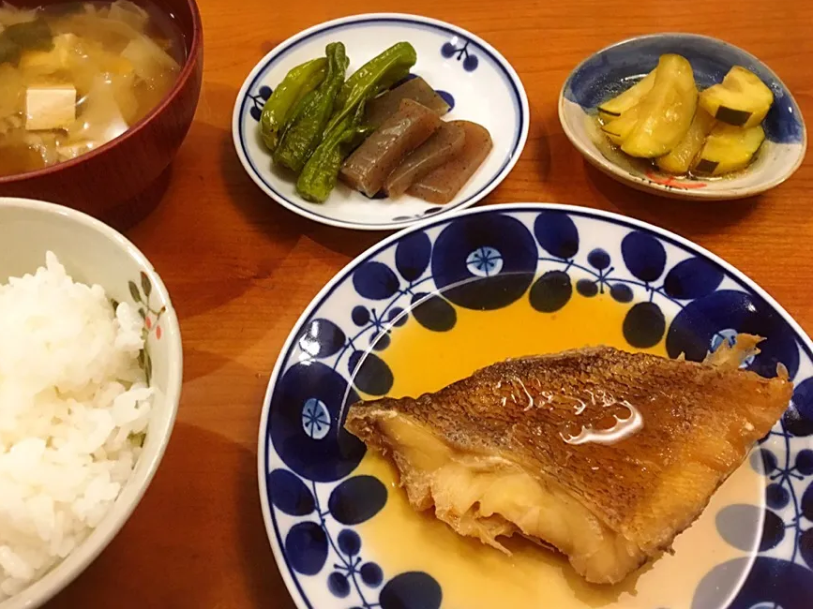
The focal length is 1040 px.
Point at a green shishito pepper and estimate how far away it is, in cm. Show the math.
Position in the image: (352, 119)
Opposite edges: (303, 196), (400, 42)
Size in pixels = sqrt((400 - 303)^2 + (196 - 42)^2) = 182 px
True size: about 8.1 cm
Depth = focal length * true size / size in pixels = 1040 * 8.1 / 182 = 46.3 cm
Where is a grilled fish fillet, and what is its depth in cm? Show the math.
Position in the image: (579, 448)
Opposite edges: (357, 437), (777, 418)
Size in pixels = sqrt((777 - 357)^2 + (437 - 418)^2) = 420 px
True size: about 14.4 cm
Depth = focal length * true size / size in pixels = 1040 * 14.4 / 420 = 35.7 cm
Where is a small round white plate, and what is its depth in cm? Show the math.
Position in the image: (437, 65)
Opposite edges: (232, 135), (524, 90)
Size in pixels = sqrt((524 - 232)^2 + (135 - 90)^2) = 295 px
True size: about 13.4 cm
Depth = focal length * true size / size in pixels = 1040 * 13.4 / 295 = 47.2 cm
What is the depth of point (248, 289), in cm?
41.8
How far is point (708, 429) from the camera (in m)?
0.354
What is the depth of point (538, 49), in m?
0.505
